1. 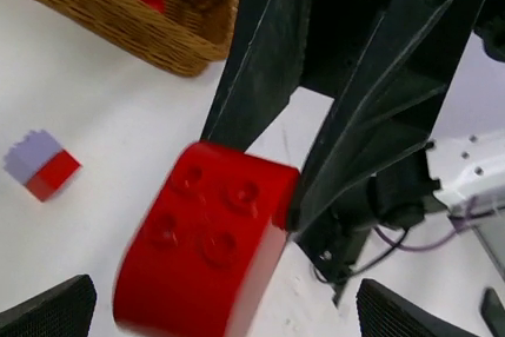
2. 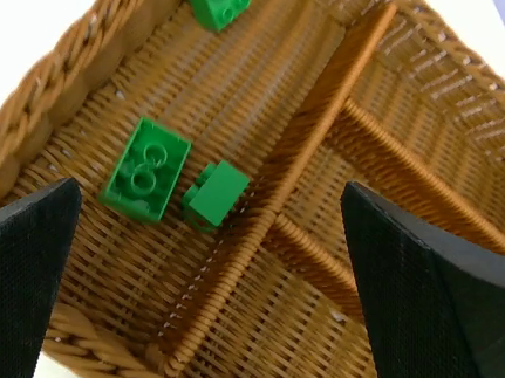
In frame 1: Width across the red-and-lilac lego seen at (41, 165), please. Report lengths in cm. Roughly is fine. Approx. 4 cm.
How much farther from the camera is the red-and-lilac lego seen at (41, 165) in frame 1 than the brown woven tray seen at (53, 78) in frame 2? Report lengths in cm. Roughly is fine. 13 cm.
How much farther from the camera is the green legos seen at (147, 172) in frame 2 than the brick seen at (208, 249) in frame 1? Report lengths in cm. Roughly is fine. 12 cm.
